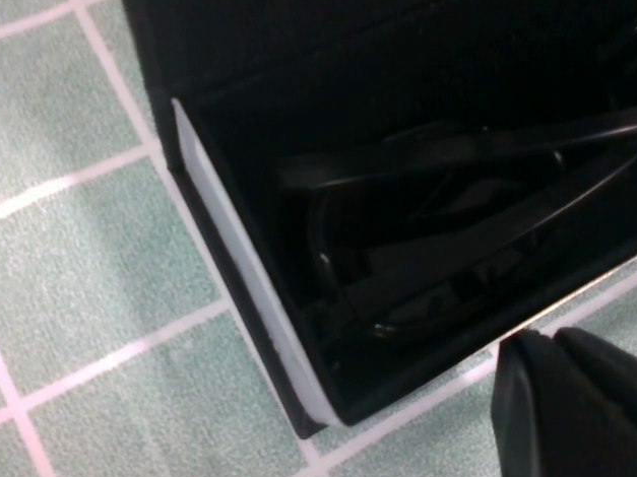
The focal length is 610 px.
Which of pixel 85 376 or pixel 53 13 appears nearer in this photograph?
pixel 85 376

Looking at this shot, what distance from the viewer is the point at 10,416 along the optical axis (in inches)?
4.76

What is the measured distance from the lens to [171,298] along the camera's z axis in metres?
0.131

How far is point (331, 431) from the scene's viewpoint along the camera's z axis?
127 mm

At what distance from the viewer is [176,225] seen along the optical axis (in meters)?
0.136

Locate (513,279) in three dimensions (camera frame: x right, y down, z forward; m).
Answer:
(0.041, 0.009, 0.130)

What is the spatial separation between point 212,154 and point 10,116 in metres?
0.060

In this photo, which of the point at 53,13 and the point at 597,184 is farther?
the point at 53,13

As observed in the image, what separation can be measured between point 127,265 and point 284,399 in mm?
44

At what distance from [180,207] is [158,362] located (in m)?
0.034

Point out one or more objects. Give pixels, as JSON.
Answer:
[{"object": "glasses", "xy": [438, 229]}]

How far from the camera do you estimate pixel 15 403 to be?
12.2 cm

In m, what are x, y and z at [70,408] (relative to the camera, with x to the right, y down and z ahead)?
(-0.049, 0.034, 0.123)

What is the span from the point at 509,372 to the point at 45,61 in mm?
120

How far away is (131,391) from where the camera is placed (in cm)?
12.5

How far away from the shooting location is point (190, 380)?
0.417 ft

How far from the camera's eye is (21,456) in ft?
0.391
